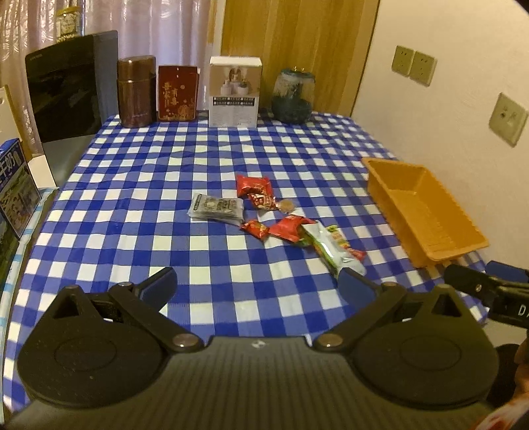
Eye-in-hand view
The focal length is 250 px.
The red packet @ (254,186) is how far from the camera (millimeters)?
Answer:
435
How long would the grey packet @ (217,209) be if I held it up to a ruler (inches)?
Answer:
3
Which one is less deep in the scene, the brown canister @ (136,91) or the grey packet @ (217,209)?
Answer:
grey packet
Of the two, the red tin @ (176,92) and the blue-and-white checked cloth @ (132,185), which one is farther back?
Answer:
red tin
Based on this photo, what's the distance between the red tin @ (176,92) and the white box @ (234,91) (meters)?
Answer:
0.16
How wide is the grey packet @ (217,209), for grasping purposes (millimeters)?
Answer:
38
